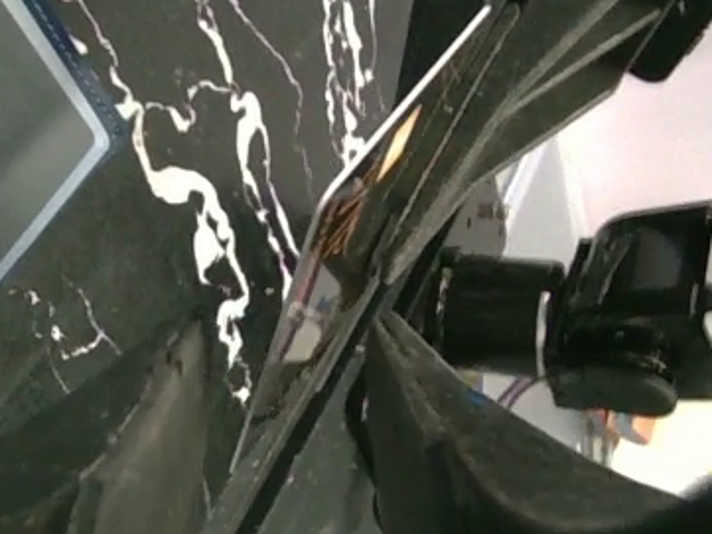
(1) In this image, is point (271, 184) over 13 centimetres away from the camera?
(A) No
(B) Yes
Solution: (B) Yes
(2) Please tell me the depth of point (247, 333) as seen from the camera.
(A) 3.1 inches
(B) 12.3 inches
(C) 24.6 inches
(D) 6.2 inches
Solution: (B) 12.3 inches
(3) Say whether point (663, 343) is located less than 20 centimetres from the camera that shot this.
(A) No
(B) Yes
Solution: (A) No
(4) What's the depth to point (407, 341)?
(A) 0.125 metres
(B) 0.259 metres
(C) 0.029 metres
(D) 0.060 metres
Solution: (A) 0.125 metres
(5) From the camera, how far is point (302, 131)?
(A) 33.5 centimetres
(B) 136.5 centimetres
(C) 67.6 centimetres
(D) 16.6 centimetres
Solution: (A) 33.5 centimetres
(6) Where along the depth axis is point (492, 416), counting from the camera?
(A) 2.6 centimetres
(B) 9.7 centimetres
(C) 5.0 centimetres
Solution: (B) 9.7 centimetres
